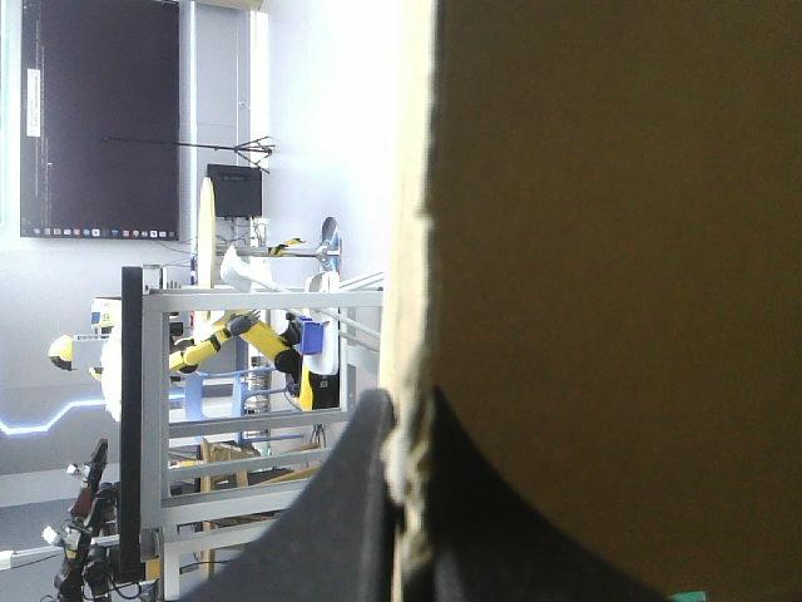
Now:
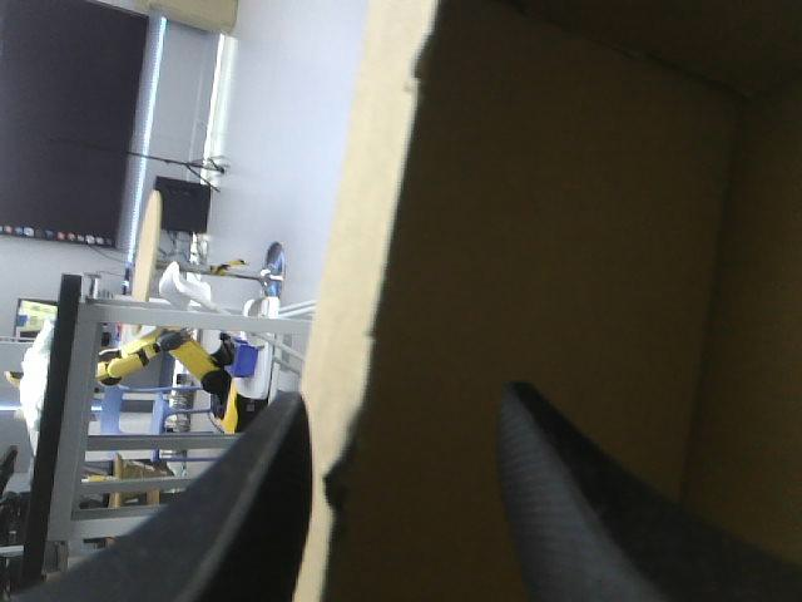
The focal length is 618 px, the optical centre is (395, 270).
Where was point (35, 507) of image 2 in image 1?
[126, 496]
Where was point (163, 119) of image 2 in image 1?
[206, 107]
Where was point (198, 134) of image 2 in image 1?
[242, 117]
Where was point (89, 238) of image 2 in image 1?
[153, 233]
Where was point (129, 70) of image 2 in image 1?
[168, 62]
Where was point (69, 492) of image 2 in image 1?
[157, 479]
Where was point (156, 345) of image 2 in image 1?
[226, 330]
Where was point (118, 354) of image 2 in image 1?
[192, 342]
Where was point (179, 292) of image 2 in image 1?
[241, 276]
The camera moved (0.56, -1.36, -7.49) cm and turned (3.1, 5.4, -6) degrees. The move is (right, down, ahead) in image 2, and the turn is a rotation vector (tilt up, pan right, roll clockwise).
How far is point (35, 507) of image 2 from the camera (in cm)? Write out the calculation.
Match in image 1: (126, 496)
Lens distortion: small
Corrected for the turn = (126, 496) rotated by (-3.1, -5.4, 6) degrees = (21, 512)
Shift in x = 21 − 35 = -14 px
Pixels from centre = 21 − 395 = -374 px
Depth = (focal length × move right − pixels from centre × move ahead) ÷ shift = (618 × 0.56 − (-374) × (-7.49)) ÷ (-14) = (346.08 − 2801.26) ÷ (-14) = -2455.18 ÷ (-14) = 175.4 cm
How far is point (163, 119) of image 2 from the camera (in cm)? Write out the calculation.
Match in image 1: (206, 107)
Lens distortion: small
Corrected for the turn = (206, 107) rotated by (-3.1, -5.4, 6) degrees = (160, 115)
Shift in y = 115 − 119 = -4 px, too small to triangulate
Estimated depth ≈ 568.1 cm
